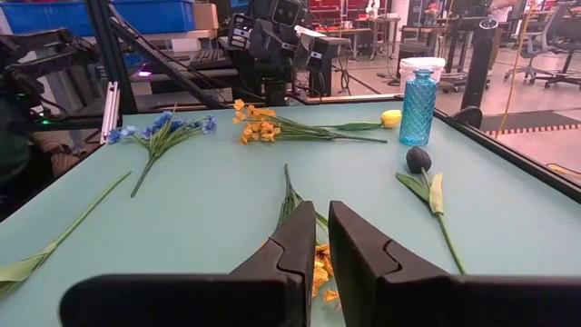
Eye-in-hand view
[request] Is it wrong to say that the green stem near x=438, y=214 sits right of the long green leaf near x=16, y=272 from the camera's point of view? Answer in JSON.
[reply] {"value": "no"}
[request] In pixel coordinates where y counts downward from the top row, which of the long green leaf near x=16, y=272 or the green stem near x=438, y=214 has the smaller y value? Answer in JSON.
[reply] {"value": "the green stem"}
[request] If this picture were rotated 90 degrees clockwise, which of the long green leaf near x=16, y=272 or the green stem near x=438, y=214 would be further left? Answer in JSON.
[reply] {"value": "the long green leaf"}
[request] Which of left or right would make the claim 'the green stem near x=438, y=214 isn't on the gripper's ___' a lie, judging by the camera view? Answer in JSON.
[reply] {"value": "right"}
